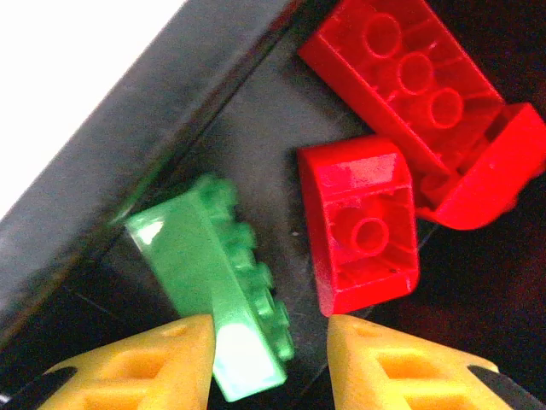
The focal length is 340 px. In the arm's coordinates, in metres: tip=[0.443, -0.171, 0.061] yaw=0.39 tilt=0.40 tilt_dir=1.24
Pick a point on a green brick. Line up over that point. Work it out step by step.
Green brick: pixel (220, 285)
Going straight down, the gripper lands at: (267, 325)
Error right in the picture: about -0.013 m
Error up in the picture: about 0.014 m
Picture right, in the arm's axes = (cos(yaw), sin(yaw)) = (cos(0.39), sin(0.39)) = (0.925, 0.380)
Picture up, in the arm's axes = (-sin(yaw), cos(yaw)) = (-0.380, 0.925)
Move = error right * picture right + error up * picture up = -0.013 * (0.925, 0.380) + 0.014 * (-0.380, 0.925) = (-0.017, 0.008) m
Goal = tip + move = (0.443, -0.171) + (-0.017, 0.008) = (0.426, -0.163) m
Length of the move = sqrt((-0.017)^2 + 0.008^2) = 0.019 m
Lined up already (within 0.02 m)? 0.019 < 0.02, so yes
